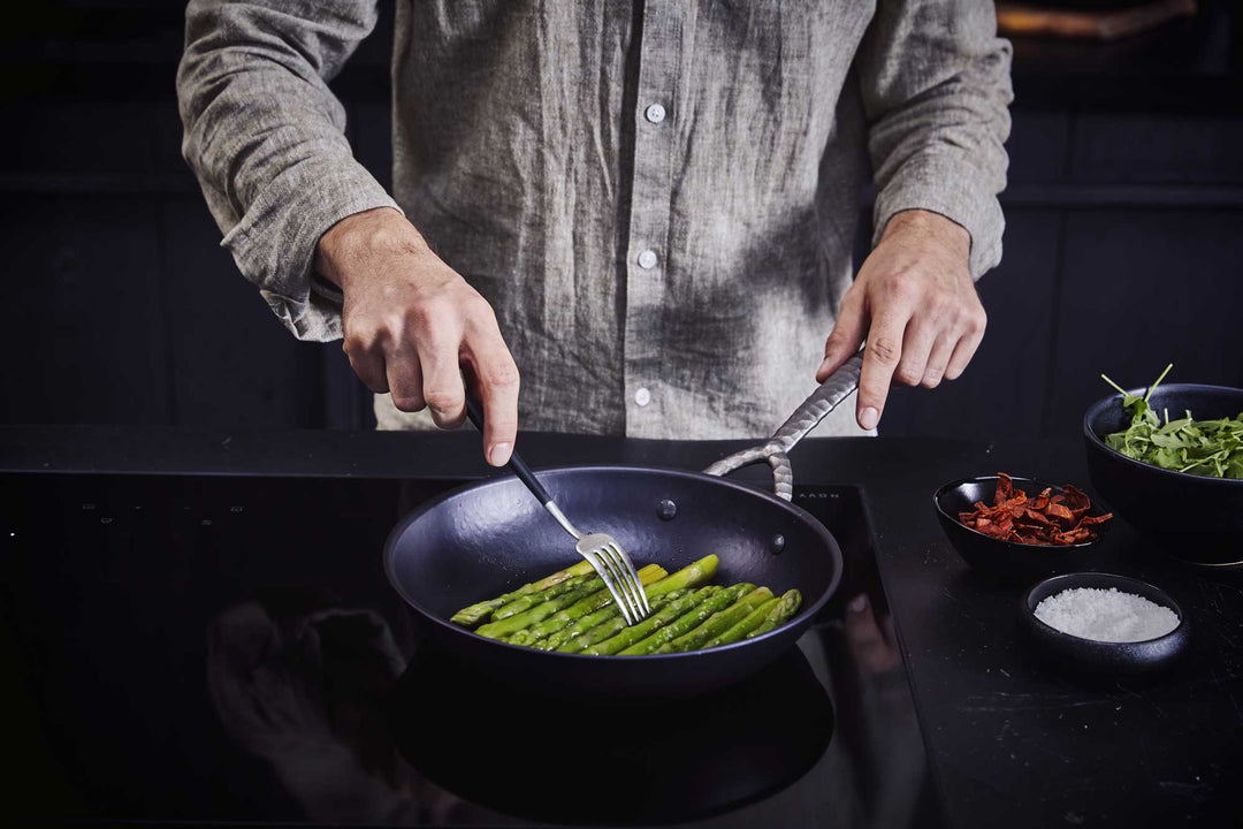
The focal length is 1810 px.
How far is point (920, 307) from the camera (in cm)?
125.0
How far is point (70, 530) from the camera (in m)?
1.214
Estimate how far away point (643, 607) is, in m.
1.108
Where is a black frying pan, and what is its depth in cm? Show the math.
Pixel: (634, 515)
Edge pixels: (399, 590), (821, 526)
Span in pixels = √((821 - 399)² + (590 - 526)²) = 427 px
True span ≈ 27.3 cm
Distance = focal length · true span / span in pixels = 1810 · 27.3 / 427 = 115.7 cm
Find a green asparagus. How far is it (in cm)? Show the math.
Pixel: (580, 609)
Edge pixels: (506, 640), (664, 568)
Span in pixels = √((664 - 506)² + (640 - 568)²) = 174 px
True span ≈ 10.6 cm
Distance = focal length · true span / span in pixels = 1810 · 10.6 / 174 = 110.3 cm
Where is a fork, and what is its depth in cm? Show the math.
Pixel: (586, 544)
Edge pixels: (466, 396), (648, 613)
Span in pixels = √((648 - 466)² + (613 - 396)²) = 283 px
True span ≈ 17.4 cm
Distance = focal length · true span / span in pixels = 1810 · 17.4 / 283 = 111.3 cm
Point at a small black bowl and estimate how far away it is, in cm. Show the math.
Pixel: (1092, 647)
Edge pixels: (1020, 615), (1186, 644)
Span in pixels = √((1186 - 1020)² + (644 - 615)²) = 169 px
True span ≈ 9.6 cm
Distance = focal length · true span / span in pixels = 1810 · 9.6 / 169 = 102.8 cm
